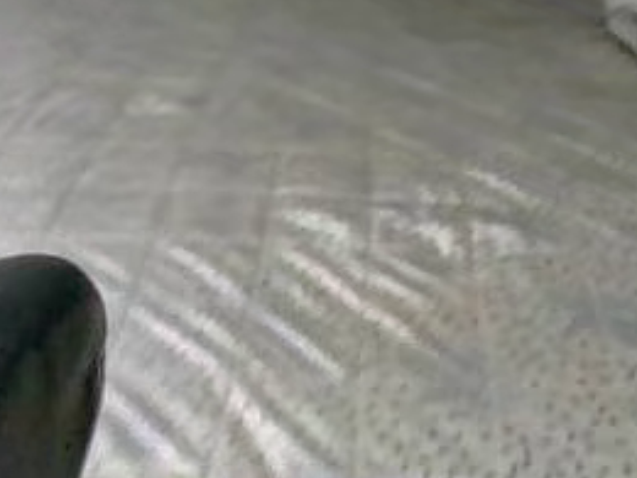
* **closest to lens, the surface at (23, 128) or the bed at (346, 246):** The bed at (346, 246).
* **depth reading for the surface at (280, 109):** 1146 mm.
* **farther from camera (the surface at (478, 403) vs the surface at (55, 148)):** The surface at (55, 148).
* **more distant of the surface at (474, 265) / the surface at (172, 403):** The surface at (474, 265).
